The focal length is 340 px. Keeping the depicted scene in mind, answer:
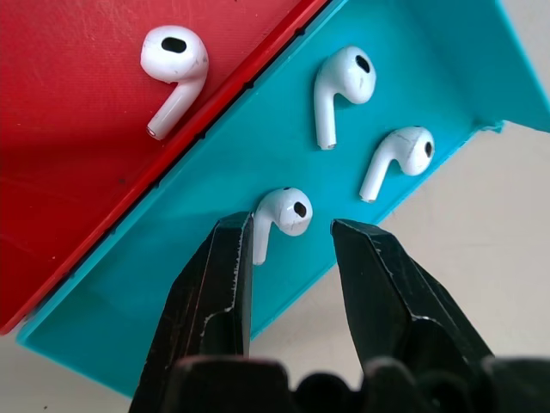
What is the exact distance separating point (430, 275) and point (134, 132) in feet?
0.292

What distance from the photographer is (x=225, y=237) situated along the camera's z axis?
7.9 cm

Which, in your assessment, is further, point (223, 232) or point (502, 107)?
point (502, 107)

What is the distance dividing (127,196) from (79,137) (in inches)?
1.31

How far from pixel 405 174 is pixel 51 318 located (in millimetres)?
125

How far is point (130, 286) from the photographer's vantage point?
11.5cm

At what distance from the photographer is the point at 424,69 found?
114 mm

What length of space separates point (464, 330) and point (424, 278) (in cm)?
1.2

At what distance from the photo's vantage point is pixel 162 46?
0.088 metres

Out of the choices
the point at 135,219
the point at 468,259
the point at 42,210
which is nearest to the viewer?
the point at 135,219

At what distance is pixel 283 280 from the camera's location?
0.419ft

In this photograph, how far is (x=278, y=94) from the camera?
0.349 feet

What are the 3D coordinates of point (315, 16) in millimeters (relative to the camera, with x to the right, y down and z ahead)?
(11, -44, 79)

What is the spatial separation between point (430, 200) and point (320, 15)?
87 mm

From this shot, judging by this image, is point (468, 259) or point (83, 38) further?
point (468, 259)

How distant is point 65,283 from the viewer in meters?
0.086

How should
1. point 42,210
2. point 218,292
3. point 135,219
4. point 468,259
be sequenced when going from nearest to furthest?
point 218,292
point 135,219
point 42,210
point 468,259

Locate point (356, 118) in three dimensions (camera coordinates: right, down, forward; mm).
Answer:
(29, -30, 115)

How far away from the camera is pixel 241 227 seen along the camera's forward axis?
0.081 meters

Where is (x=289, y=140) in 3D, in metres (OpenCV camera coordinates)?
(0.006, -0.021, 0.113)

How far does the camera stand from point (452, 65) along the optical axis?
11.2 centimetres

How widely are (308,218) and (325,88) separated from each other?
42 mm

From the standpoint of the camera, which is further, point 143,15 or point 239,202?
point 239,202
